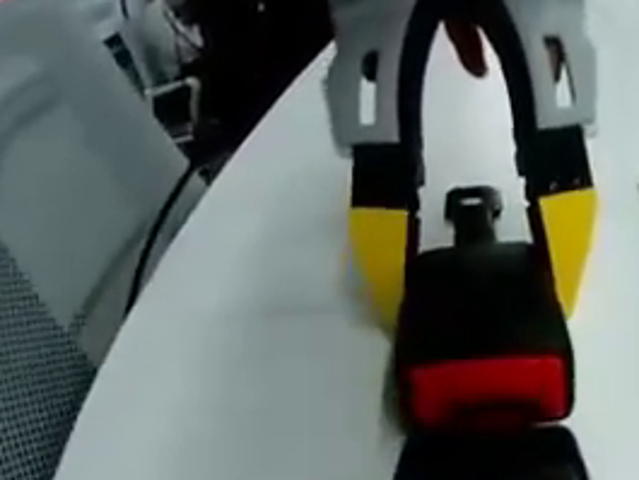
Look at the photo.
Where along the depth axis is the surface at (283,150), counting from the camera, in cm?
38 centimetres
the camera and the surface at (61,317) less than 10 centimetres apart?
no
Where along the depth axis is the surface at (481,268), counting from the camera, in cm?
16 centimetres
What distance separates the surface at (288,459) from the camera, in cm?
15 centimetres
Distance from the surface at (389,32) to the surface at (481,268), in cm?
9 centimetres
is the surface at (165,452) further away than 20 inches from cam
no
